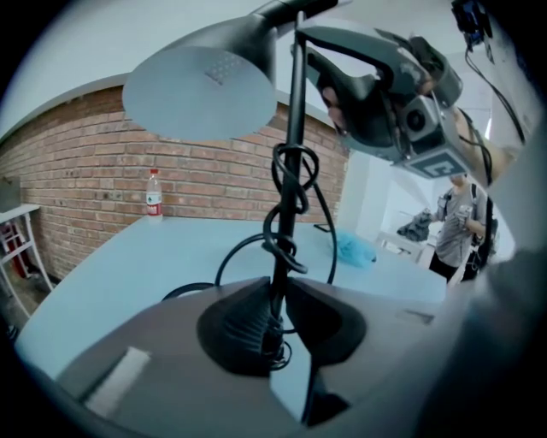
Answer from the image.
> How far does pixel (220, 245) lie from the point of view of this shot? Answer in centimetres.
40.8 cm
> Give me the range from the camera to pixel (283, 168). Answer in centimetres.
9.0 cm
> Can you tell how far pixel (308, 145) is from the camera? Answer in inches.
28.1 in
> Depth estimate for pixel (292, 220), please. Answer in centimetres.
9.7 cm
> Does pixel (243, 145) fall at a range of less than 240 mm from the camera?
No
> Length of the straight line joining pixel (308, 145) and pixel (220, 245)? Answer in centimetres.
72.0 cm
